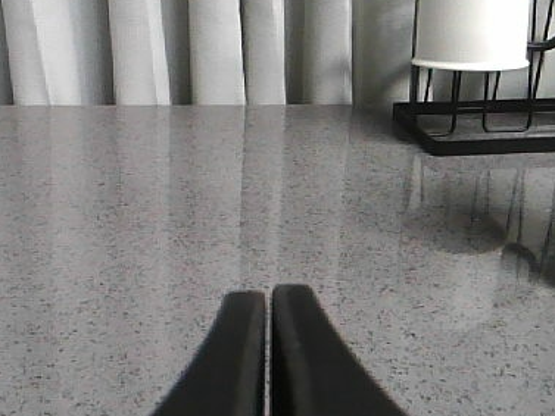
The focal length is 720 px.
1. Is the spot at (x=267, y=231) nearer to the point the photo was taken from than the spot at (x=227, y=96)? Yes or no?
Yes
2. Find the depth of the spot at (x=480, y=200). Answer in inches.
About 20.7 inches
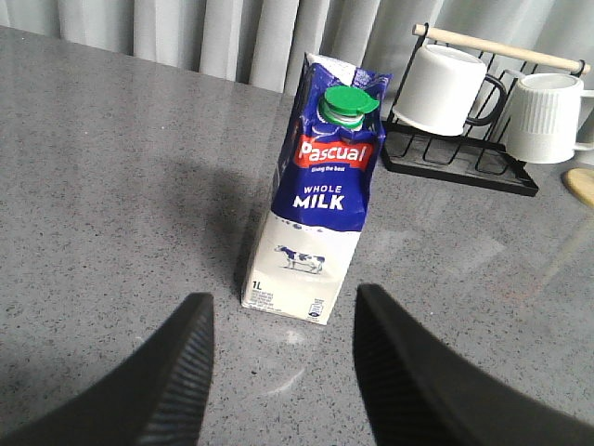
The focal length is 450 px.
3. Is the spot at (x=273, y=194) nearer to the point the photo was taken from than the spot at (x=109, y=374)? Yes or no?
No
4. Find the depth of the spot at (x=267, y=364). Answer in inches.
About 13.6 inches
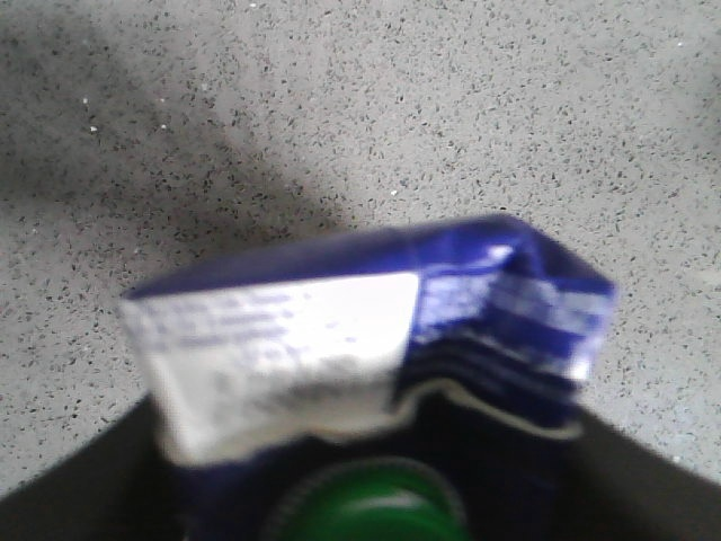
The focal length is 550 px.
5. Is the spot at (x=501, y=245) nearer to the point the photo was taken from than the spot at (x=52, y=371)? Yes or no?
Yes
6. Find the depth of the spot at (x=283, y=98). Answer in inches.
About 11.3 inches
